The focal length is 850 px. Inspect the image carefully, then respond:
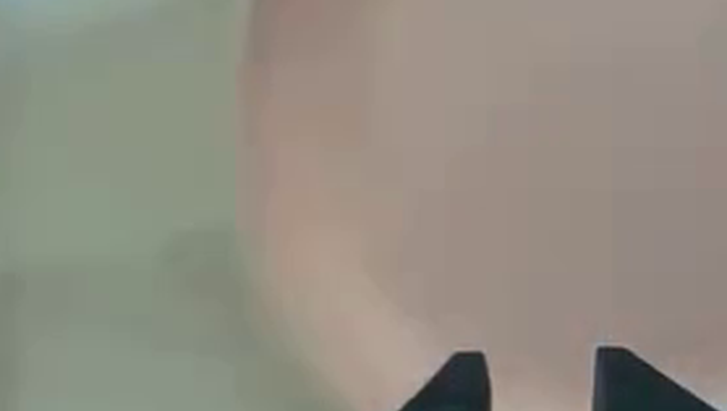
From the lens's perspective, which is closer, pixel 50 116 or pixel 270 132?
pixel 270 132

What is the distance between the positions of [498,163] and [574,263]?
0.035 metres

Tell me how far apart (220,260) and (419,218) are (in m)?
0.074

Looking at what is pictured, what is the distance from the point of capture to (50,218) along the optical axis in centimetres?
32.7

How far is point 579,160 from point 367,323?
76mm

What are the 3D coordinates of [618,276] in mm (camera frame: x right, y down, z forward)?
(63, 17, 203)

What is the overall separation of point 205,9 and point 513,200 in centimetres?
13.4

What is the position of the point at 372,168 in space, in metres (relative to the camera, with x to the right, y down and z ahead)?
(0.004, -0.010, 0.248)

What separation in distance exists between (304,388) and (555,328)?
0.267ft

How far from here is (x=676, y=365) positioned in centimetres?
19.2

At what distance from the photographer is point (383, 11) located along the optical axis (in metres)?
0.254

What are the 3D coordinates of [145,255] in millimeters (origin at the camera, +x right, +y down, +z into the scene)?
(-73, 17, 297)

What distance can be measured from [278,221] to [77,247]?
0.307 ft

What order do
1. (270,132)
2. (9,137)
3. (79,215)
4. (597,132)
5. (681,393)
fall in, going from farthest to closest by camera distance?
(9,137)
(79,215)
(270,132)
(597,132)
(681,393)

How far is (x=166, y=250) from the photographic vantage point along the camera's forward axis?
0.291 metres

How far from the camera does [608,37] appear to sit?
0.697ft

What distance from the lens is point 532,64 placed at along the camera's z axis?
223mm

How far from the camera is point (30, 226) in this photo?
334 millimetres

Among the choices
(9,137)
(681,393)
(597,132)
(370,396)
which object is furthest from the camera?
(9,137)

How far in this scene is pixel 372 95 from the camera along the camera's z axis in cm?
25.1

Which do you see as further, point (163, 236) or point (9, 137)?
point (9, 137)

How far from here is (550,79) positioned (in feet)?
0.721
